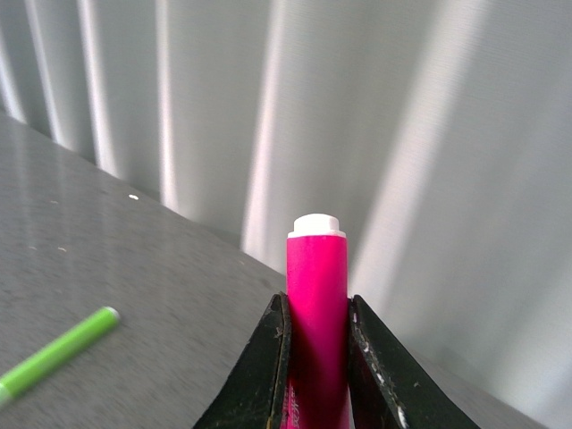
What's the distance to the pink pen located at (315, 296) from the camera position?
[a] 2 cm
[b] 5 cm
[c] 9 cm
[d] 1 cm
[c]
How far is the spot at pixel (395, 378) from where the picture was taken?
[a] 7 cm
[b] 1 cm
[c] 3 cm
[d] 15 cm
[a]
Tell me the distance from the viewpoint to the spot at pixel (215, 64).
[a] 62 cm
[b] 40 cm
[b]
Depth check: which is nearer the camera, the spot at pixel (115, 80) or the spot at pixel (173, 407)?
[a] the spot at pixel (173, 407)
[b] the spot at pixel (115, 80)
[a]
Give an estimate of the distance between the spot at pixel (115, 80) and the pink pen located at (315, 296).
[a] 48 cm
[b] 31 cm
[a]
